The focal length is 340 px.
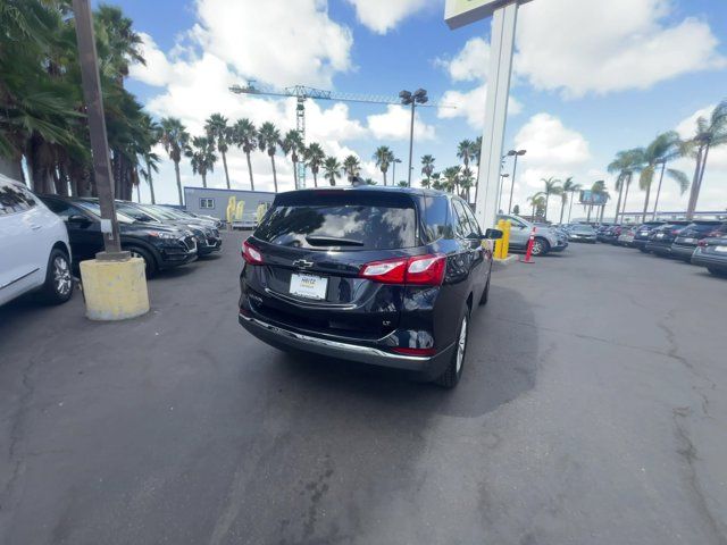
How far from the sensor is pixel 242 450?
231cm

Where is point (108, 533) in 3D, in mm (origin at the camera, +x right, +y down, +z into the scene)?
(-1280, 1308, 1729)

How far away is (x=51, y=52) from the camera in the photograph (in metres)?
7.61

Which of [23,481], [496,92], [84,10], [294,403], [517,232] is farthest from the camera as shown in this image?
[517,232]

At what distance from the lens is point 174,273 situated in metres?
7.71

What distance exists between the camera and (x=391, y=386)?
3105 millimetres

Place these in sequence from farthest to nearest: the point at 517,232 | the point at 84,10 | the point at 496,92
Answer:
the point at 517,232 → the point at 496,92 → the point at 84,10

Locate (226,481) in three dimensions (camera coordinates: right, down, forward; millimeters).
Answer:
(-816, 1249, 2055)

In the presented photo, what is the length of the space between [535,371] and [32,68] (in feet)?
34.7

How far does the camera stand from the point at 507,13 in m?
10.6

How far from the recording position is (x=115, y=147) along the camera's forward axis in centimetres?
1505

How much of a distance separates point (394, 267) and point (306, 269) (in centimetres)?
67

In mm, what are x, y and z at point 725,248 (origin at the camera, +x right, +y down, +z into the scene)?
(9235, -623, 8797)

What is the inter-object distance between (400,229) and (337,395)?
1522 mm

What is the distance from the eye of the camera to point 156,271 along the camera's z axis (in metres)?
7.18

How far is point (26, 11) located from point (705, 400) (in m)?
11.7

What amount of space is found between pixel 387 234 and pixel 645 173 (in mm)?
40911

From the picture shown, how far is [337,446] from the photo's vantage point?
93.1 inches

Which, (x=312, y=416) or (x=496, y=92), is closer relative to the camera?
(x=312, y=416)

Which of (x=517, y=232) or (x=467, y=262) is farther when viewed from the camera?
(x=517, y=232)

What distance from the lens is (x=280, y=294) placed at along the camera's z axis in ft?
8.86

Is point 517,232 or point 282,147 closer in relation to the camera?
point 517,232

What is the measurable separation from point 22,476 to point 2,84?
831cm
